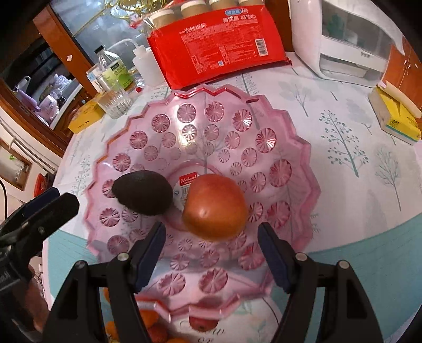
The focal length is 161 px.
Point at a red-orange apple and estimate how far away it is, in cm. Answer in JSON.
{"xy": [215, 208], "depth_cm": 13.6}
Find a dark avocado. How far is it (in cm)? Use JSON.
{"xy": [142, 192], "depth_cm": 17.0}
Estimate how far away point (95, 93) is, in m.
0.46
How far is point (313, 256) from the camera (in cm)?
14.6
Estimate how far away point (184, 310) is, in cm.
9.9
